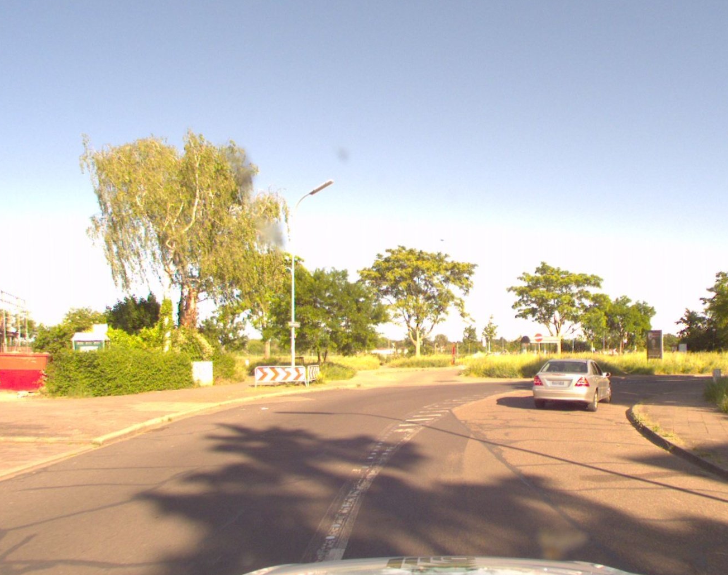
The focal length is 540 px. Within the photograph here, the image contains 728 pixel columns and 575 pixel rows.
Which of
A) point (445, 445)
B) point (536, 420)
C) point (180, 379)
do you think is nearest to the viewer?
point (445, 445)

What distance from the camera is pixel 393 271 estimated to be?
5270 cm

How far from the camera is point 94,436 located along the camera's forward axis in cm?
1093

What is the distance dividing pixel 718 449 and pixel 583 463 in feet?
8.17

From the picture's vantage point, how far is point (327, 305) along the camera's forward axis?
31984 mm

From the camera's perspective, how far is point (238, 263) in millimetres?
24821

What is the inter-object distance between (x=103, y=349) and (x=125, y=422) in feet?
29.6

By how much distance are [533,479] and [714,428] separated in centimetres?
578

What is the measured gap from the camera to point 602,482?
5.93 m

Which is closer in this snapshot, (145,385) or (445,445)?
(445,445)

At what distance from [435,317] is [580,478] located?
48.1m

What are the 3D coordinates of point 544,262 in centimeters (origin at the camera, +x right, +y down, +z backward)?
(2146, -291, -6266)

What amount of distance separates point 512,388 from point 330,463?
51.7 feet

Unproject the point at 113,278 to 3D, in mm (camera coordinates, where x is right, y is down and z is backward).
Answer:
(-12951, -337, -30374)

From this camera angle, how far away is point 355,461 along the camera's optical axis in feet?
24.5

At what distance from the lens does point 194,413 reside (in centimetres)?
1543

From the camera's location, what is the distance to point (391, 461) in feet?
24.5

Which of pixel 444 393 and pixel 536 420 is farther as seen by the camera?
pixel 444 393

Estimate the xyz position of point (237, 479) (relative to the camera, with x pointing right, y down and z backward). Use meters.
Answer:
(-1.54, 2.38, -6.74)

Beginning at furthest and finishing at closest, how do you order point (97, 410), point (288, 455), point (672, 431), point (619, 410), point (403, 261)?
point (403, 261) > point (97, 410) > point (619, 410) > point (672, 431) > point (288, 455)

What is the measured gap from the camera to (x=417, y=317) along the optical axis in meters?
54.6

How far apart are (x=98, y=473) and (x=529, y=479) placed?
5.77 m

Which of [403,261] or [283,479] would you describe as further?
[403,261]
